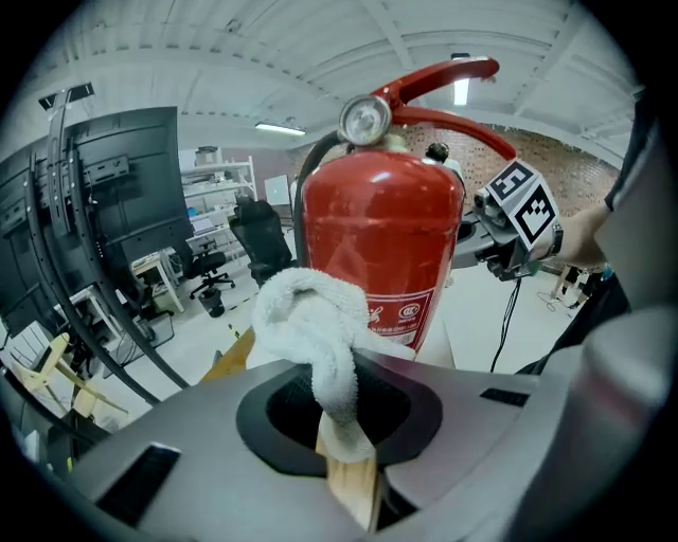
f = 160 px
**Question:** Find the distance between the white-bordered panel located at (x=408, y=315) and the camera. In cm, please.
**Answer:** 10.3 centimetres.

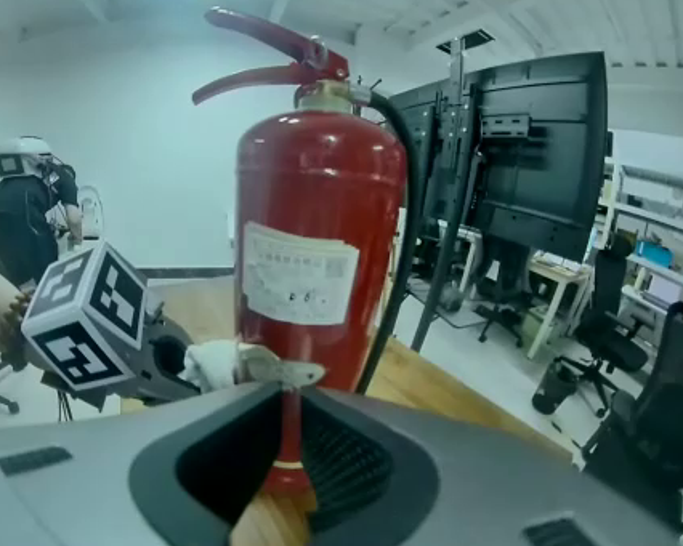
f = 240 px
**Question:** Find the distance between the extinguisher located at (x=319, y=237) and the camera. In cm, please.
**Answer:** 13.4 centimetres.

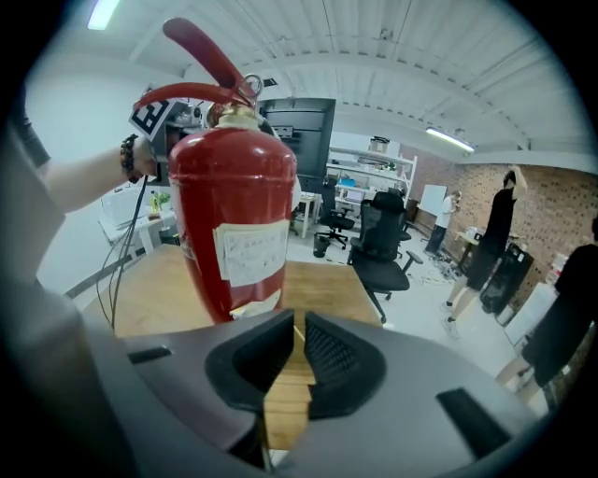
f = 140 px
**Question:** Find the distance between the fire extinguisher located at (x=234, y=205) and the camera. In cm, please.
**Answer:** 9.3 centimetres.

